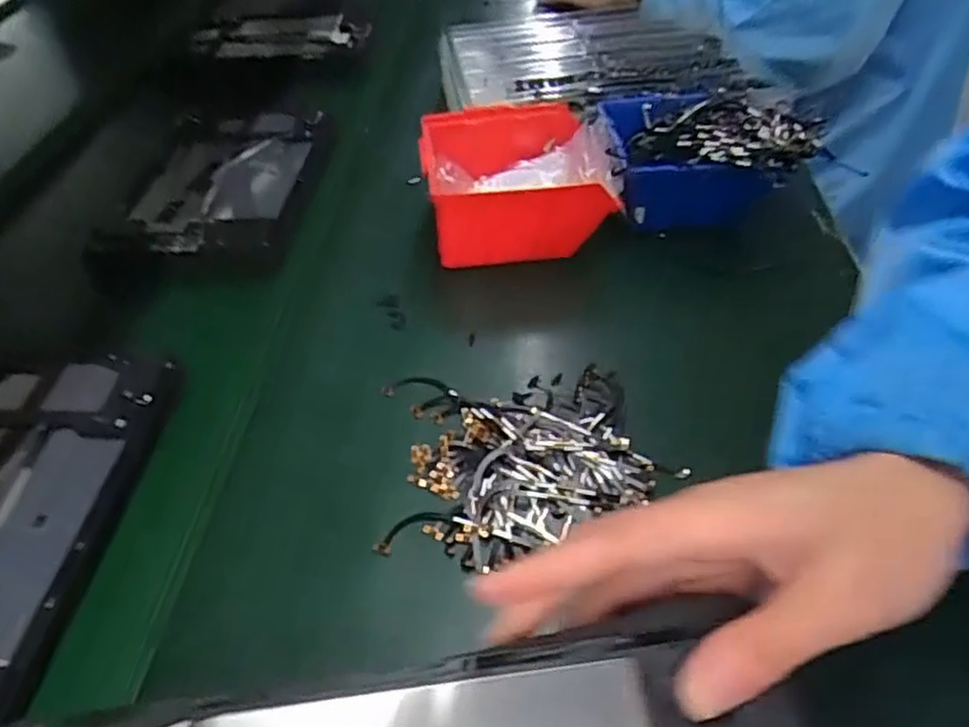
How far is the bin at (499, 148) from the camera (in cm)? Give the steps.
Edge pixels: (430, 201), (619, 201)
Physical span ≈ 14.5 cm
Span in pixels = 619 − 430 = 189 px
Focal length ≈ 700 px
Distance from the camera = focal length × physical span / span in pixels = 700 × 14.5 / 189 = 53.7 cm
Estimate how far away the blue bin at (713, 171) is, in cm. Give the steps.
Edge pixels: (614, 173), (829, 155)
Physical span ≈ 16.7 cm
Span in pixels = √((829 − 614)² + (173 − 155)²) = 216 px
Distance from the camera = focal length × physical span / span in pixels = 700 × 16.7 / 216 = 54.1 cm
